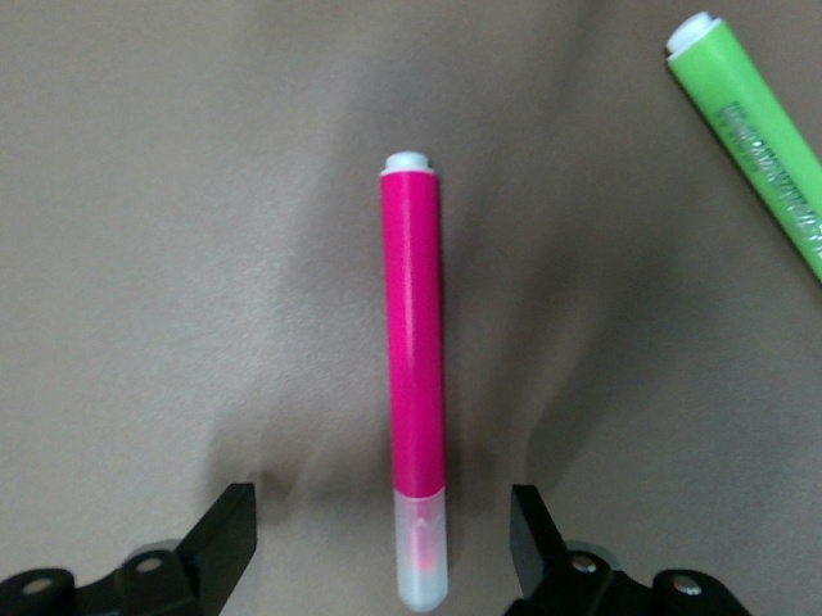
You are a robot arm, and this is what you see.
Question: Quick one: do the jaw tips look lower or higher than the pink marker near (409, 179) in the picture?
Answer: lower

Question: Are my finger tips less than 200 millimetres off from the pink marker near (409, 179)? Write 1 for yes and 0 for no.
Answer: 1

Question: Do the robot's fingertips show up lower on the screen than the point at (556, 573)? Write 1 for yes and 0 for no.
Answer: 0

